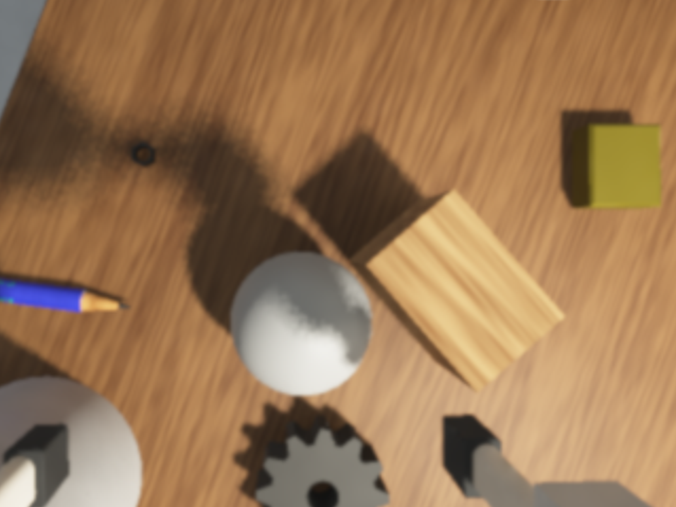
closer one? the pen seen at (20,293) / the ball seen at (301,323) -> The ball
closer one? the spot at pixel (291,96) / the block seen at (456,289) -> The block seen at (456,289)
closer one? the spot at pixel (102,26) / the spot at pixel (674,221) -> The spot at pixel (102,26)
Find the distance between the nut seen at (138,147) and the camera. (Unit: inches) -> 8.4 inches
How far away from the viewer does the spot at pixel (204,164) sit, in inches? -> 8.8 inches
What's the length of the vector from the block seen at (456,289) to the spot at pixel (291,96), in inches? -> 4.4 inches
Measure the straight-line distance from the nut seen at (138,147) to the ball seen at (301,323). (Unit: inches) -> 4.4 inches
